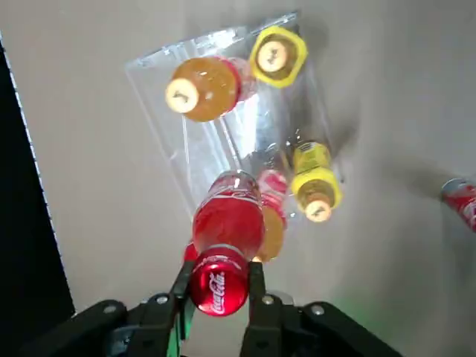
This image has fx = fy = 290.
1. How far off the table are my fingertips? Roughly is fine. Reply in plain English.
The tool tip's height over the table is 42 cm.
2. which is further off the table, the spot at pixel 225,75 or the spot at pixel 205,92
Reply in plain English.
The one that's higher is the spot at pixel 205,92.
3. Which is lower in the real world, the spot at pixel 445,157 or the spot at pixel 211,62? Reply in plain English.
The one that's lower is the spot at pixel 445,157.
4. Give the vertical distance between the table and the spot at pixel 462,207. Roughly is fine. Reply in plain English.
Relative to the table, the height of the spot at pixel 462,207 is 7 cm.
